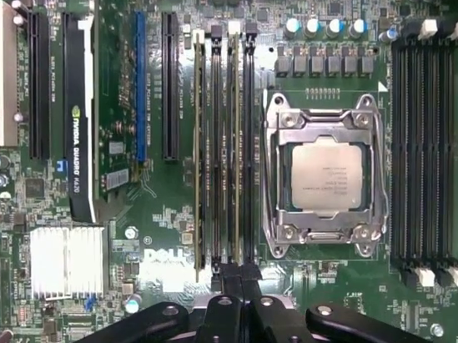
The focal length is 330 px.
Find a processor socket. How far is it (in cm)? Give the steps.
Position in the image: (325, 177)
Edges: (325, 110), (325, 243)
Size in pixels = 243 - 110 = 133 px
Physical size: about 8.2 cm
Distance = focal length * physical size / size in pixels = 330 * 8.2 / 133 = 20.3 cm
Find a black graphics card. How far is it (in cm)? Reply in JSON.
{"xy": [78, 114], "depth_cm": 13.8}
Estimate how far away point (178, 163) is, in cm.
20.8
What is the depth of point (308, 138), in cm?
20.2
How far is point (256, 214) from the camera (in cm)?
20.8
